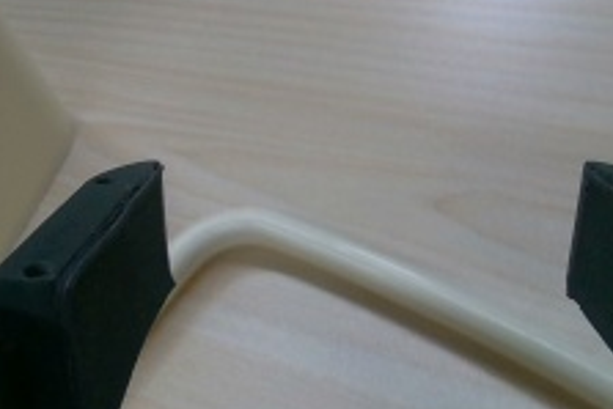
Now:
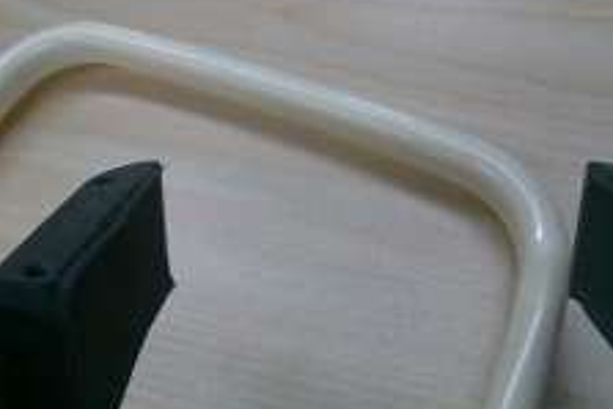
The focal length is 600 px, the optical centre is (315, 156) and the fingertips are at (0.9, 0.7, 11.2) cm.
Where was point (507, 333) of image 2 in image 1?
out of view
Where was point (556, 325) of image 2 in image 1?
out of view
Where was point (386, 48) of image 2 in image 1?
[536, 254]
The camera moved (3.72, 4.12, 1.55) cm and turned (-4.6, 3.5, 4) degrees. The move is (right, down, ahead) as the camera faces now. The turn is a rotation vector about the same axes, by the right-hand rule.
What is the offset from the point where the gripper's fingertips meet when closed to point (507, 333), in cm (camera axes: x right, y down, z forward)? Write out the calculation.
In image 1: out of view, so can't triangulate
Depth ≈ 12.2 cm
Right of the camera = (x − centre x) × depth ÷ focal length = (507 − 315) × 12.2 ÷ 600 = 3.9 cm
Down from the camera = (y − centre y) × depth ÷ focal length = (333 − 156) × 12.2 ÷ 600 = 3.6 cm
From the fingertips = (right, down, depth) − fingertips = (3.9, 3.6, 12.2) − (0.9, 0.7, 11.2) = (3.0, 2.9, 1.0) cm
Is that point where the fingertips would close? no
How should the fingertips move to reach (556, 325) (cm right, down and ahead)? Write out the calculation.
In image 1: out of view, so can't triangulate
Depth ≈ 12.1 cm
Right of the camera = (x − centre x) × depth ÷ focal length = (556 − 315) × 12.1 ÷ 600 = 4.9 cm
Down from the camera = (y − centre y) × depth ÷ focal length = (325 − 156) × 12.1 ÷ 600 = 3.4 cm
From the fingertips = (right, down, depth) − fingertips = (4.9, 3.4, 12.1) − (0.9, 0.7, 11.2) = (4.0, 2.7, 0.9) cm
Is that point where the fingertips would close? no
